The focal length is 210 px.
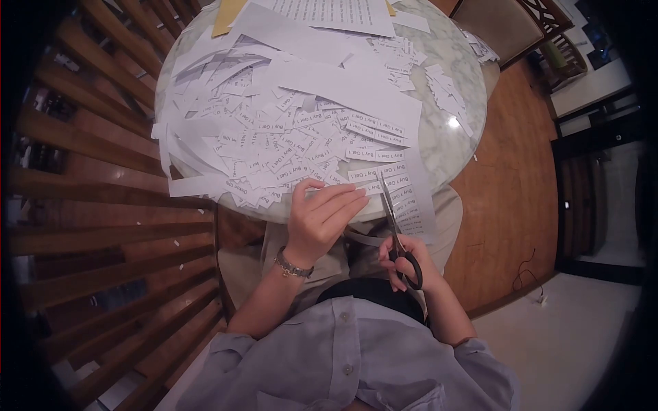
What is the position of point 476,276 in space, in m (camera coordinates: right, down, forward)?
(0.886, 0.442, 0.995)

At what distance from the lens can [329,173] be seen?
0.878 ft

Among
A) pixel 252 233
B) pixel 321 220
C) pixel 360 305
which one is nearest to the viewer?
pixel 321 220

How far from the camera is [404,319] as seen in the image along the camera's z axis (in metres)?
0.28

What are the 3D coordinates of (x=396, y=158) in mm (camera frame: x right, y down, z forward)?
(88, -59, 267)

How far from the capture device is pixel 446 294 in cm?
24.4

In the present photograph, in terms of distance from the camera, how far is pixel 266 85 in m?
0.26

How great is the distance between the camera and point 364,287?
337 millimetres

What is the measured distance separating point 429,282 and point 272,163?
25.6 cm

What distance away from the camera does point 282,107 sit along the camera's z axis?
10.30 inches

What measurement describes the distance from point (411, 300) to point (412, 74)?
39.4 centimetres

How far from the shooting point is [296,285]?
10.25 inches

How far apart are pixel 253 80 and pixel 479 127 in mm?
382

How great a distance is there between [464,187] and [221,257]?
119.2cm

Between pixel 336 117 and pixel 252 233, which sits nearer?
pixel 336 117

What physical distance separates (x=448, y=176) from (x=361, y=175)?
0.443 ft

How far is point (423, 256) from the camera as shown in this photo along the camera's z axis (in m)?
0.24

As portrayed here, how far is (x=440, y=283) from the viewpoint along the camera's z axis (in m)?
0.24

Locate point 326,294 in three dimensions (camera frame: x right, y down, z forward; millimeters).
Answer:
(-7, 152, 329)

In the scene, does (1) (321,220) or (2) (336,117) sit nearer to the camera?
(1) (321,220)

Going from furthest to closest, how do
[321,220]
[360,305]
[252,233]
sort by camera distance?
[252,233] → [360,305] → [321,220]

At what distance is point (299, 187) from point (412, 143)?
0.530 ft
